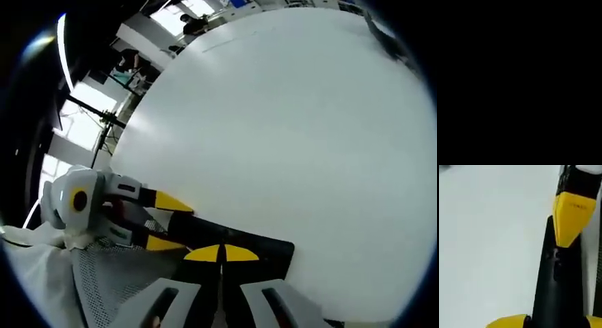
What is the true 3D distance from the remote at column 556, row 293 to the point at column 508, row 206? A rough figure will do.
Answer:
Approx. 16 centimetres.
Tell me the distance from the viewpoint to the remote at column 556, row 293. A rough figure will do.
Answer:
Approx. 12 centimetres.
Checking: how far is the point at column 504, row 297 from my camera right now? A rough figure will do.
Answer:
Approx. 15 centimetres.
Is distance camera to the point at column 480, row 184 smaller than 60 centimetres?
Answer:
Yes.
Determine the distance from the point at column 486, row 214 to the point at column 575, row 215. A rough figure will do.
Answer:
Approx. 15 centimetres.
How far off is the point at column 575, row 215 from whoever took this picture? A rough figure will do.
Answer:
Approx. 13 centimetres.
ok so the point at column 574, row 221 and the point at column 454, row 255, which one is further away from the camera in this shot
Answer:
The point at column 454, row 255.
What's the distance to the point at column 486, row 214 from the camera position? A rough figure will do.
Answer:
Approx. 24 centimetres.
